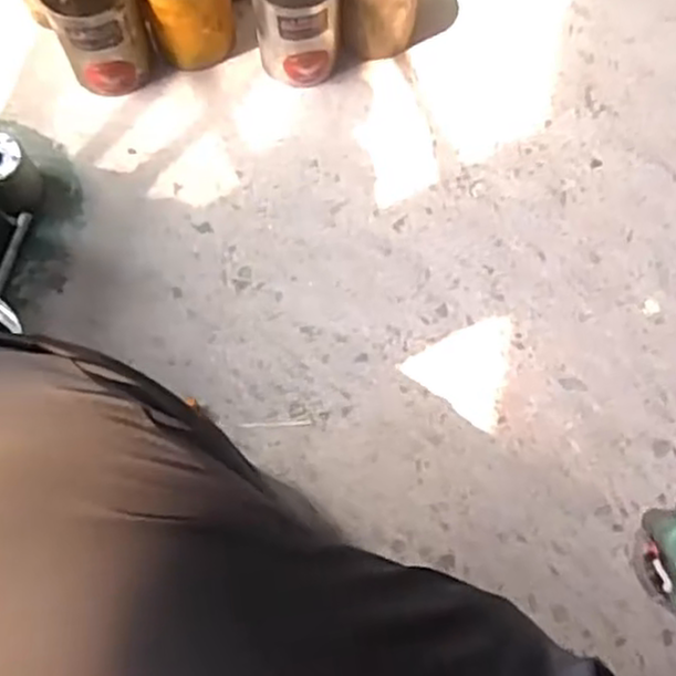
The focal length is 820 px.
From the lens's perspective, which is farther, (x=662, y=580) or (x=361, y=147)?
(x=361, y=147)

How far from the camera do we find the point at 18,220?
0.837 metres

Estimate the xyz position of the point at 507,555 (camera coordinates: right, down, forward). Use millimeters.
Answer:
(155, 199, 760)

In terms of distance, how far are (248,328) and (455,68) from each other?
381 millimetres

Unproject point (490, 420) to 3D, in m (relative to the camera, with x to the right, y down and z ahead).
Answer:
(0.148, 0.080, 0.798)

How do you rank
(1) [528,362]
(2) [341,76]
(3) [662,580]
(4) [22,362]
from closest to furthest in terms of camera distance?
(4) [22,362] < (3) [662,580] < (1) [528,362] < (2) [341,76]

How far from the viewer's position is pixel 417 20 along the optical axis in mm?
919

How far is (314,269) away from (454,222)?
0.156 m

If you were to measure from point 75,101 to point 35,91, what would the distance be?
0.046m

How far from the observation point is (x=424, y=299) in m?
0.837

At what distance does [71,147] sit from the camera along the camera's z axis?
871mm

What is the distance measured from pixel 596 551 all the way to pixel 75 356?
564 mm

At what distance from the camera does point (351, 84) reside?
2.960 ft

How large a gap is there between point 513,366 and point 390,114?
1.004 feet

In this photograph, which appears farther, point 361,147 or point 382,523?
point 361,147

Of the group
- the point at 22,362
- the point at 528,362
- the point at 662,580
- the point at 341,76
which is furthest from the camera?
the point at 341,76

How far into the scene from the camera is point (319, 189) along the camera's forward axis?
2.848 feet

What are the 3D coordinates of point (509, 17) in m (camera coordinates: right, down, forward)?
(0.200, -0.374, 0.940)

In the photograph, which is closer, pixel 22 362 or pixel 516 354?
pixel 22 362

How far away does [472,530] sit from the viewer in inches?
30.21

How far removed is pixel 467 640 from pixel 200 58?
0.712m

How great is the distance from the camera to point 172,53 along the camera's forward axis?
910mm

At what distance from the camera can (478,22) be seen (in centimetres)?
93.3
